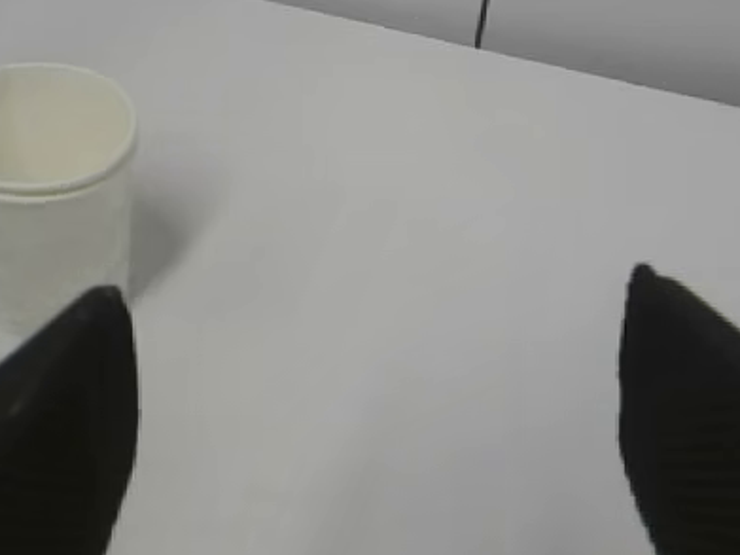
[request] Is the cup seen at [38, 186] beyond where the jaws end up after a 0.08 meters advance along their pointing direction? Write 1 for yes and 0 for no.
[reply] 1
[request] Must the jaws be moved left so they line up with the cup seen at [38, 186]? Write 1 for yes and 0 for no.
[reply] 1
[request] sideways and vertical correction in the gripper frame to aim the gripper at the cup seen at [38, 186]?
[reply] 0.105 meters left / 0.062 meters down
